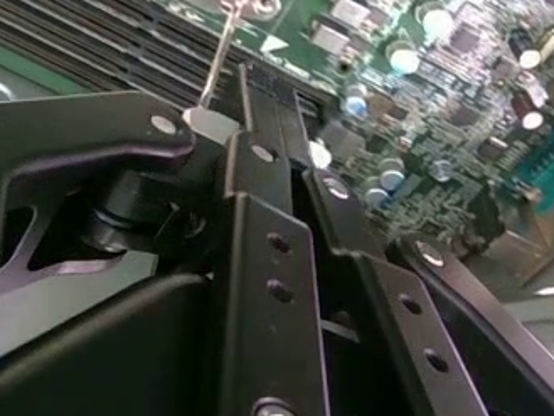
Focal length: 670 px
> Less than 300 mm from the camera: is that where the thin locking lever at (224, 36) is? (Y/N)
Y
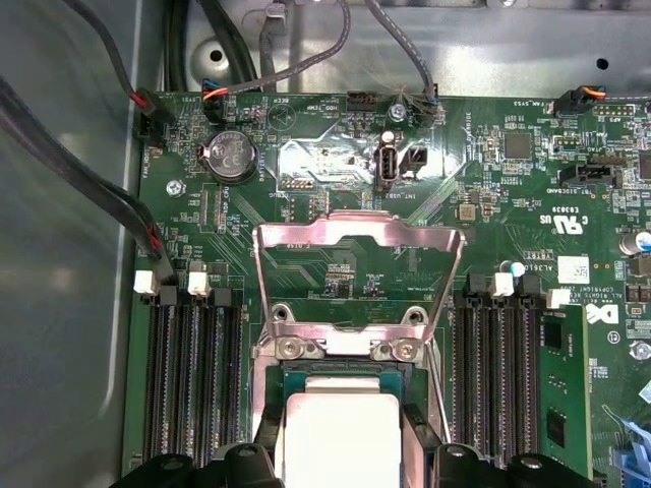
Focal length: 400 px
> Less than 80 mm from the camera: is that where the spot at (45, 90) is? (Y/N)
N
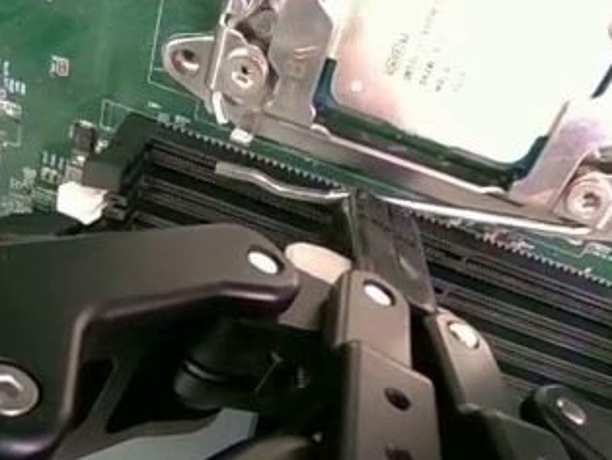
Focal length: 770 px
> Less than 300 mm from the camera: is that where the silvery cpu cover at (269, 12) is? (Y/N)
Y
